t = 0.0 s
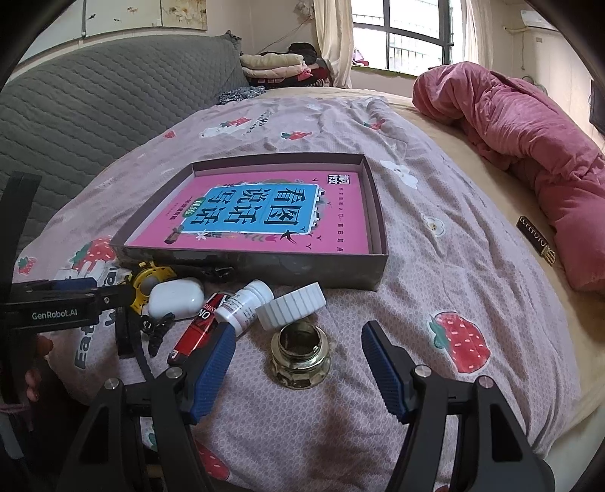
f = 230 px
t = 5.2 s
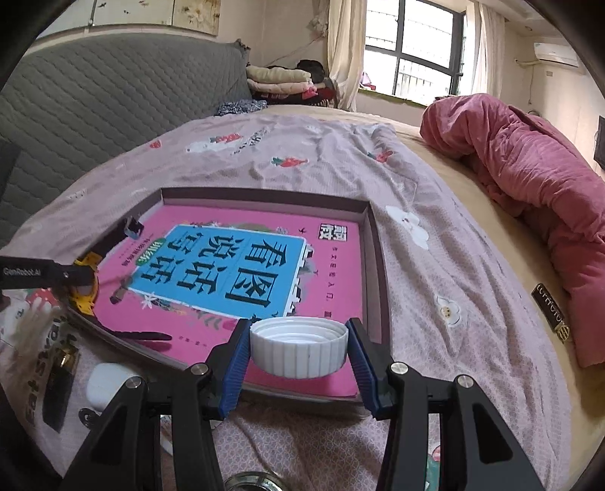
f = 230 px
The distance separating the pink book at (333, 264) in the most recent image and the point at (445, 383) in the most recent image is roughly 160 mm.
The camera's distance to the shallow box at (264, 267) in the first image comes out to 188 mm.
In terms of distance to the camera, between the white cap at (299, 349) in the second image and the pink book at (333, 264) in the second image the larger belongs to the pink book.
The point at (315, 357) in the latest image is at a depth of 90 mm.
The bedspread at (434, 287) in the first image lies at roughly 185 mm from the camera.
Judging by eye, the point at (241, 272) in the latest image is 205 mm from the camera.
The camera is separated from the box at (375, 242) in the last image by 211 mm.
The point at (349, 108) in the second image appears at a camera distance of 1983 mm.
